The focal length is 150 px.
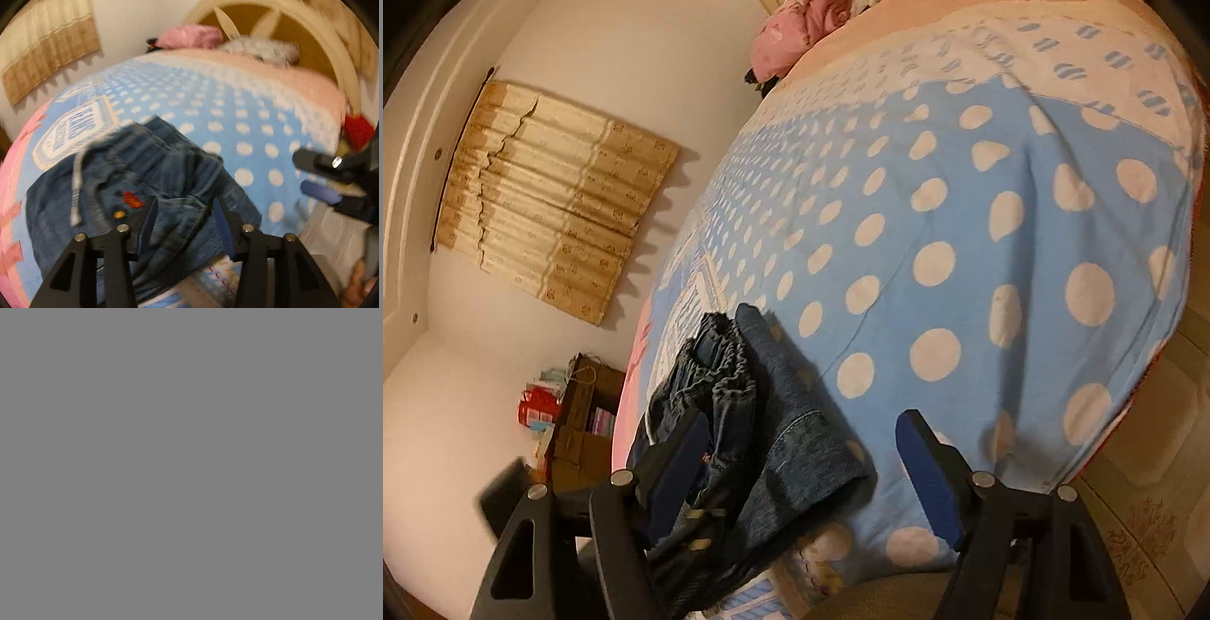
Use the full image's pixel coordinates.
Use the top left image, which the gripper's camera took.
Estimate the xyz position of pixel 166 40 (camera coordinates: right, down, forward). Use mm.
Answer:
(-203, -1088, 1120)

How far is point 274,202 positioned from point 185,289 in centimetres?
18.2

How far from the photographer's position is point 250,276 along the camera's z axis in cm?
4.1

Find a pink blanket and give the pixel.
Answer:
(8,181)

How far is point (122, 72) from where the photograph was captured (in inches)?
30.23

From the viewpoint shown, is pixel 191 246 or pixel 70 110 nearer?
pixel 191 246

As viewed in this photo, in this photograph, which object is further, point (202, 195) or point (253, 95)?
point (253, 95)

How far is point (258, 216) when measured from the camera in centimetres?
16.7

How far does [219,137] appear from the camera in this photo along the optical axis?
0.293 meters

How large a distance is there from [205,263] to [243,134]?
247 mm

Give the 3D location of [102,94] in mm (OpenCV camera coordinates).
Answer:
(-375, -267, 539)

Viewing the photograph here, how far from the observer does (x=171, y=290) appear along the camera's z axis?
0.129m

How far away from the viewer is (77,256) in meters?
0.043

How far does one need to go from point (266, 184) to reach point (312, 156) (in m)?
0.130

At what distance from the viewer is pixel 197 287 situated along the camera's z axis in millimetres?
133

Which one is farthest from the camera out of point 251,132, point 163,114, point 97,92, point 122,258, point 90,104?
point 97,92

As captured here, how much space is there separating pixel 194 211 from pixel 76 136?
406mm

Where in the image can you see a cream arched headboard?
[336,51]

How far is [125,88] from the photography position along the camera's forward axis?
53.3 centimetres
